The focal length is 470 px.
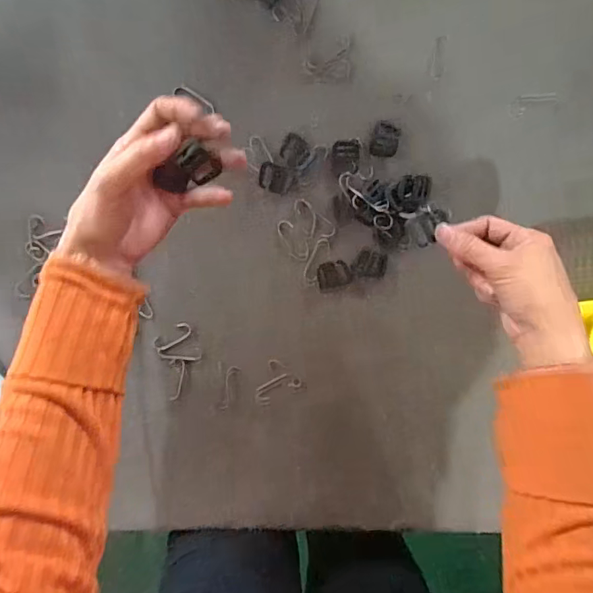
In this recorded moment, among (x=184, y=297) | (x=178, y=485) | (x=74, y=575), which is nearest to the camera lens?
(x=74, y=575)

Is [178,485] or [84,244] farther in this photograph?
[178,485]

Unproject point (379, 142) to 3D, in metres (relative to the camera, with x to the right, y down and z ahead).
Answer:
(0.077, -0.143, 0.426)

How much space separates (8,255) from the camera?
17.57 inches

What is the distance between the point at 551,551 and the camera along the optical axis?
1.005 ft

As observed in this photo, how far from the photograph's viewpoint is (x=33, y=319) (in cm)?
29.9

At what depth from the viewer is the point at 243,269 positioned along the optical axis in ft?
1.510

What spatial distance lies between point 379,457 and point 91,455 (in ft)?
1.018

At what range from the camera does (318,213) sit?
0.442 meters

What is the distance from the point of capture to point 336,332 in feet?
1.569

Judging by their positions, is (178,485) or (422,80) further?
(178,485)

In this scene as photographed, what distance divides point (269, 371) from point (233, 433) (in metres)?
0.080

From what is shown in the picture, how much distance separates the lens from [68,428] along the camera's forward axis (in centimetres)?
29.0

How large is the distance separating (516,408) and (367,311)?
17.0cm

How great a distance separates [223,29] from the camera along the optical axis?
1.309 ft

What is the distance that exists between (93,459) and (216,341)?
0.194 meters

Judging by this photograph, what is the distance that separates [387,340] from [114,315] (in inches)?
10.66

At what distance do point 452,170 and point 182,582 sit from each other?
49.7 centimetres

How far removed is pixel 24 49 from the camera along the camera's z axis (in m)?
0.404

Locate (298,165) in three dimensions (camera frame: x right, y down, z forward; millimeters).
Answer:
(1, -123, 427)

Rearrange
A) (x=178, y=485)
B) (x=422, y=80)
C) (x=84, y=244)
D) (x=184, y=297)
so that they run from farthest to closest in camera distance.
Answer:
(x=178, y=485) → (x=184, y=297) → (x=422, y=80) → (x=84, y=244)

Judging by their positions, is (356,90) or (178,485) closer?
(356,90)

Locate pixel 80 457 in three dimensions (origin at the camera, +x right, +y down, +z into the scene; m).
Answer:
(-0.130, 0.095, 0.292)
